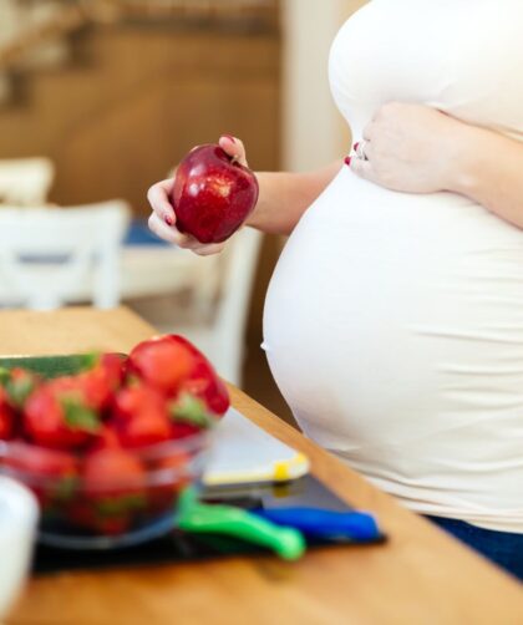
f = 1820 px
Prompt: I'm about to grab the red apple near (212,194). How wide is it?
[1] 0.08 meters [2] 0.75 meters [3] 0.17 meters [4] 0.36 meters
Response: 1

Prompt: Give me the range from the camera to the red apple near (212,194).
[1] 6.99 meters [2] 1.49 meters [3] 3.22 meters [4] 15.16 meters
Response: 2

